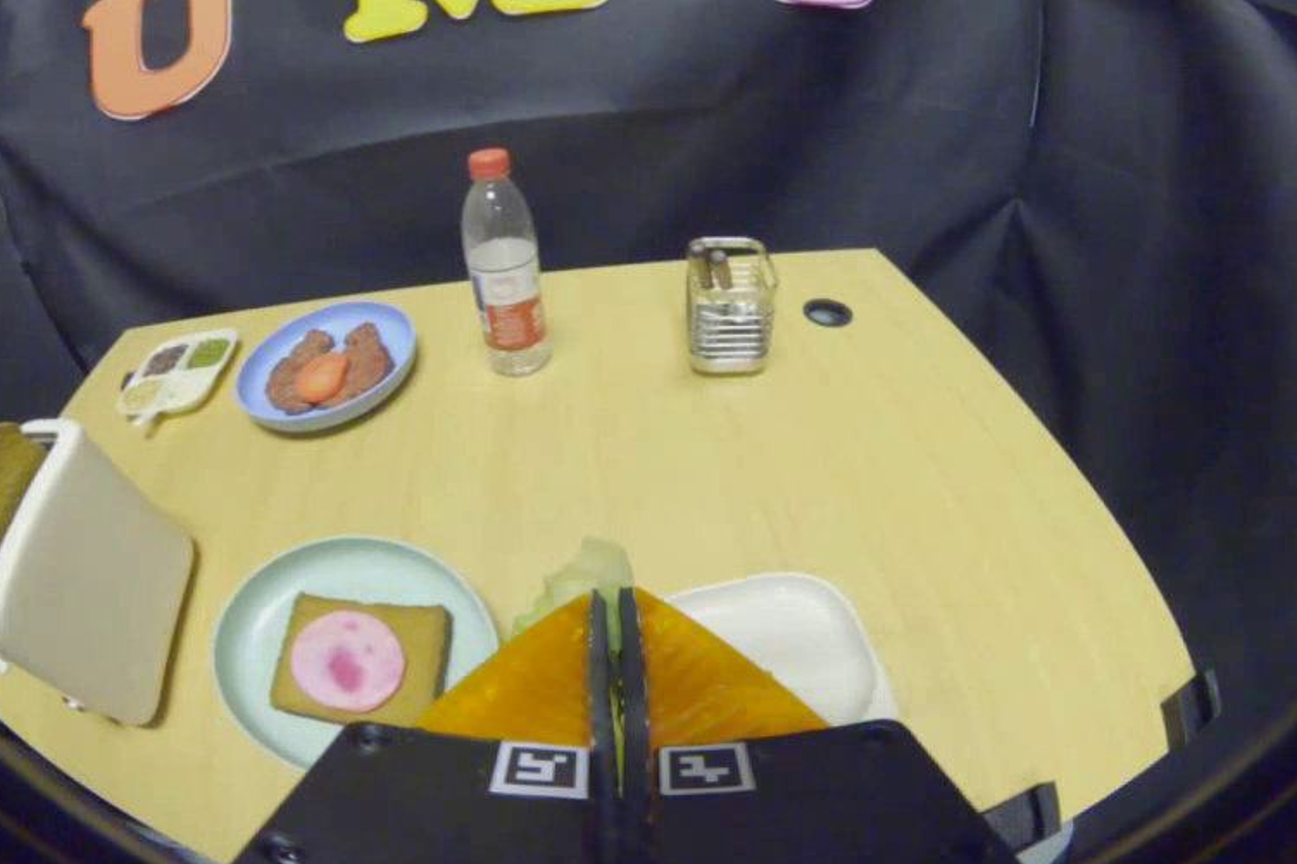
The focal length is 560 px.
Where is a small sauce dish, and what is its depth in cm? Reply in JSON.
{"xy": [180, 375], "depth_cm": 49.6}
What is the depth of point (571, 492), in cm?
39.5
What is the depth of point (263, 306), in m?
0.73
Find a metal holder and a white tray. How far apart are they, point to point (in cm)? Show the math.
Metal holder: at (730, 306), depth ≈ 48.3 cm
White tray: at (789, 637), depth ≈ 27.4 cm
Gap in the image plane ≈ 23.8 cm
Depth gap = 48.3 − 27.4 = 20.9 cm
Total distance = √(gap in the image plane² + depth gap²) = √(23.8² + 20.9²) = 31.7 cm
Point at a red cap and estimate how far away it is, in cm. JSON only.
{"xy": [490, 164], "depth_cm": 39.7}
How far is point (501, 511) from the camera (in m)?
0.38
